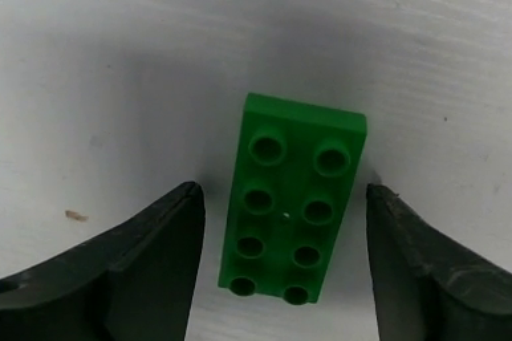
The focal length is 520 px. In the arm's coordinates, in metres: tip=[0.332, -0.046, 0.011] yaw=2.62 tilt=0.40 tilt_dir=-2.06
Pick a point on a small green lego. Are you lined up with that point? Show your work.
Small green lego: at (299, 149)
Spot straight below the gripper: (283, 196)
Gap right in the picture: about 0.005 m
Gap up in the picture: about 0.021 m
Picture right, in the arm's axes = (cos(yaw), sin(yaw)) = (cos(2.62), sin(2.62)) = (-0.867, 0.498)
Picture up, in the arm's axes = (-sin(yaw), cos(yaw)) = (-0.498, -0.867)
Move = gap right * picture right + gap up * picture up = 0.005 * (-0.867, 0.498) + 0.021 * (-0.498, -0.867) = (-0.015, -0.016) m
Goal = tip + move = (0.332, -0.046) + (-0.015, -0.016) = (0.317, -0.062) m
Length of the move = sqrt((-0.015)^2 + (-0.016)^2) = 0.022 m
Lined up (within 0.02 m)? 0.022 >= 0.02, so no
